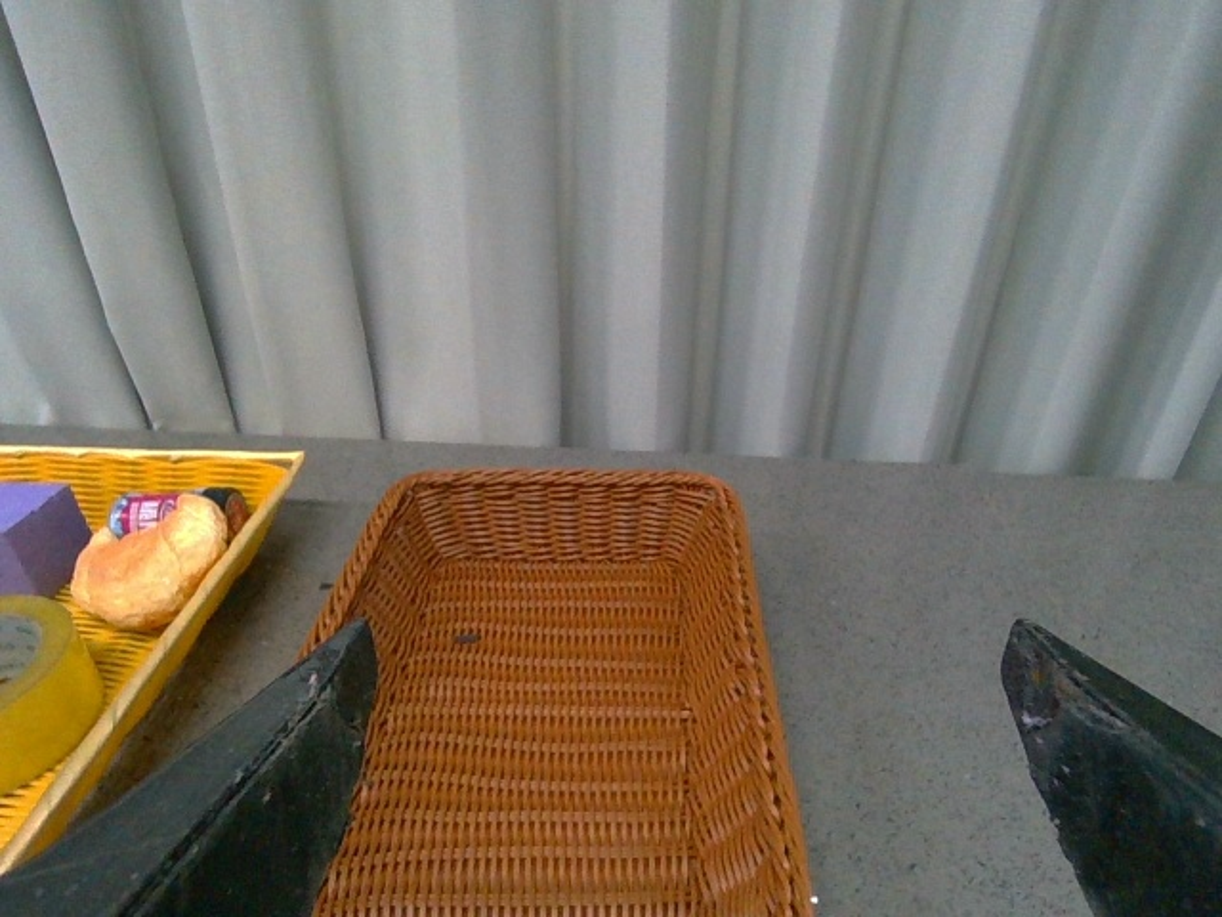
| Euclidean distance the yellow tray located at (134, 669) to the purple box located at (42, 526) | 13.1 cm. |
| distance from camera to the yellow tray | 45.3 cm. |
